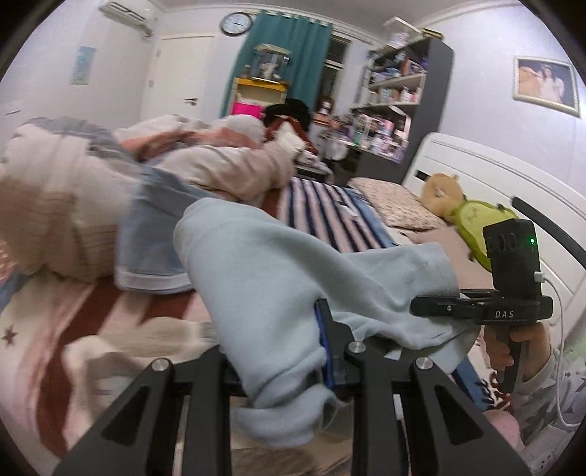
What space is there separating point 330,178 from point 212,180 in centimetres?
161.3

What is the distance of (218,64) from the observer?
6.968ft

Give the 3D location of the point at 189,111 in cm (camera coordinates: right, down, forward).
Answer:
(-137.6, -182.6, 241.7)

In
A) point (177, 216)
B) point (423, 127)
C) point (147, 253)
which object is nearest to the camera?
point (147, 253)

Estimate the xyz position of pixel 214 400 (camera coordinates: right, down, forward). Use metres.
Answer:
(-0.022, 0.043, 0.050)

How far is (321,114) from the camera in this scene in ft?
8.589

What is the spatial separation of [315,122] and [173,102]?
2.002 m

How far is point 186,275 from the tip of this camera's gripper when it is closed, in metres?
0.317

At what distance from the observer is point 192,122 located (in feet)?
1.982

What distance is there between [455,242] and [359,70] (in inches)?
112.81

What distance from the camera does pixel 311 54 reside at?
2080 millimetres

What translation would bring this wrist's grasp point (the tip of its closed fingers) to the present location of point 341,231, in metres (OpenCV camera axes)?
(0.187, -0.090, 0.677)

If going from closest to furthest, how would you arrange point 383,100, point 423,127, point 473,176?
point 473,176 < point 423,127 < point 383,100

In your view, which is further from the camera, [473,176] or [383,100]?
[383,100]

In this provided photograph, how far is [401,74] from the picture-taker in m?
1.400

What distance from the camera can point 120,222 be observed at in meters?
0.280

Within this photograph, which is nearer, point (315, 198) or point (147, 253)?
point (147, 253)

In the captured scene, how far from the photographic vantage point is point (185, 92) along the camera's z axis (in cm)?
227.0

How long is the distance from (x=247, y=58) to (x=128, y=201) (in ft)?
9.438

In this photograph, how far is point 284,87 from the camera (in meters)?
2.203

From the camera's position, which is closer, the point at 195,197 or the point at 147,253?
the point at 147,253

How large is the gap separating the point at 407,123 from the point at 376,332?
1965mm

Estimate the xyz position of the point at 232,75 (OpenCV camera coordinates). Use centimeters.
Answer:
(-73.4, -213.6, 213.6)

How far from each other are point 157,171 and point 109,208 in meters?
0.110

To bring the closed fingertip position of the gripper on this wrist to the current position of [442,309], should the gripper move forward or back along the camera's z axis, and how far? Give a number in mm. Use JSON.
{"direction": "forward", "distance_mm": 39}

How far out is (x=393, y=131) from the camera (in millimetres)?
1877

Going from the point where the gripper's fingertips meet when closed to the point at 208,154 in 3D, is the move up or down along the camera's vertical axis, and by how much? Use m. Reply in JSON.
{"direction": "up", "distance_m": 0.300}
